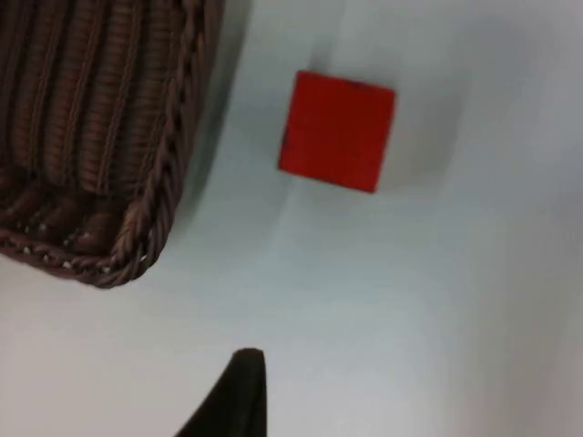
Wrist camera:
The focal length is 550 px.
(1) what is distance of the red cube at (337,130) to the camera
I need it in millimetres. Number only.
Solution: 260
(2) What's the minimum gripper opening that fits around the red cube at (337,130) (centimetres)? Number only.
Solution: 4.8
